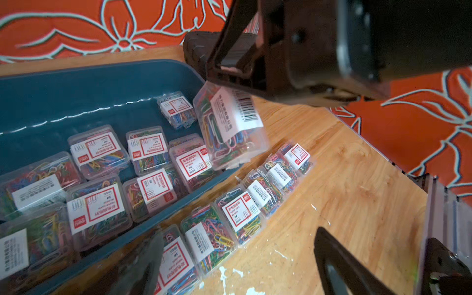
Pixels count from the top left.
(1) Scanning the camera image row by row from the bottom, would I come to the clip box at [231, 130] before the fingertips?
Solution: no
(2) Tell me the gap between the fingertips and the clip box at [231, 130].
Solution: about 8.1 cm
